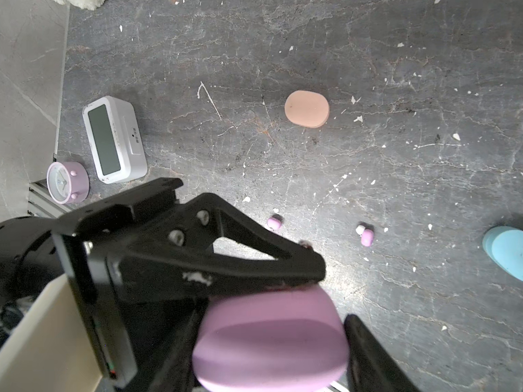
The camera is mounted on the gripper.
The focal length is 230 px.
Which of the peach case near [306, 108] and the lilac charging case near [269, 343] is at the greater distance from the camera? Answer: The peach case
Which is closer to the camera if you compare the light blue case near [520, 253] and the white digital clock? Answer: The light blue case
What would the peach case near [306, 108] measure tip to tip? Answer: 6.0 cm
